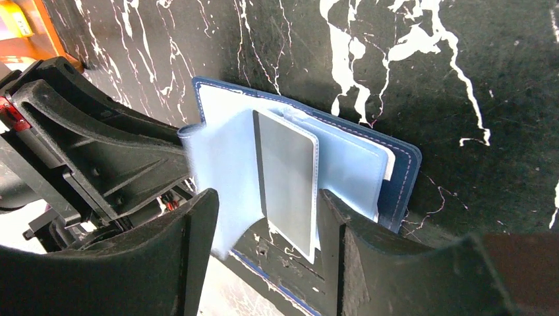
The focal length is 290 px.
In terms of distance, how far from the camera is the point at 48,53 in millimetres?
416

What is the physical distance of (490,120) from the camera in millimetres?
103

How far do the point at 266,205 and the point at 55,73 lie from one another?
0.161 m

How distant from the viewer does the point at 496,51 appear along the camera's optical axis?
0.092m

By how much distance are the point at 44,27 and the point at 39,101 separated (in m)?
0.292

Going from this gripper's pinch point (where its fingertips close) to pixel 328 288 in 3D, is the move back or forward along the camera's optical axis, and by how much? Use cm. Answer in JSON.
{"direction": "back", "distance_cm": 3.5}

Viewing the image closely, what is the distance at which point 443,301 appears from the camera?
1.66 inches

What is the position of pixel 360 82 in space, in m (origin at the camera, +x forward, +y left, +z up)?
(0.131, -0.037, 0.036)

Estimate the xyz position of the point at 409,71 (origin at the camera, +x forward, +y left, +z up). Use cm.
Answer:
(11.4, -5.2, 3.6)

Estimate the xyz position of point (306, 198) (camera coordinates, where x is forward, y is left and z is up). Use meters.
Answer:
(0.173, -0.016, -0.023)

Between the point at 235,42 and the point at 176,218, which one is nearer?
the point at 176,218

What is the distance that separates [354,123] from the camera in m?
0.143

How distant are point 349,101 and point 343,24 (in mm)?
35

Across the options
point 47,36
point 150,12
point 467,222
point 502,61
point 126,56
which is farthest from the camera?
point 47,36

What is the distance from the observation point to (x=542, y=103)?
0.091 meters

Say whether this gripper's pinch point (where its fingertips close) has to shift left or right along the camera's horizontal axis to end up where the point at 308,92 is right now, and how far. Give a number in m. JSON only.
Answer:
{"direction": "right", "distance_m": 0.023}

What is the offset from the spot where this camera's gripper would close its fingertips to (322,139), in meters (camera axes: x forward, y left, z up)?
(0.000, -0.030, 0.029)

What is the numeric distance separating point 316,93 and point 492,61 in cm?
7.7

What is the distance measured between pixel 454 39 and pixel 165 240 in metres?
0.115

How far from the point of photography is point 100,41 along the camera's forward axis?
1.032ft

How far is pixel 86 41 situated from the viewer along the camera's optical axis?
0.344 metres

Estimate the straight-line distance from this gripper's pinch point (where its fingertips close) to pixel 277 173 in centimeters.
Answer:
3.5

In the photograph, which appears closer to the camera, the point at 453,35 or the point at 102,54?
the point at 453,35

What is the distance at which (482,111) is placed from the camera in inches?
4.07

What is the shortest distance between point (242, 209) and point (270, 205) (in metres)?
0.020

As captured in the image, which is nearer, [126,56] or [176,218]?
[176,218]

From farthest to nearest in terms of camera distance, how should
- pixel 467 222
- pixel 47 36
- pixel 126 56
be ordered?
pixel 47 36, pixel 126 56, pixel 467 222
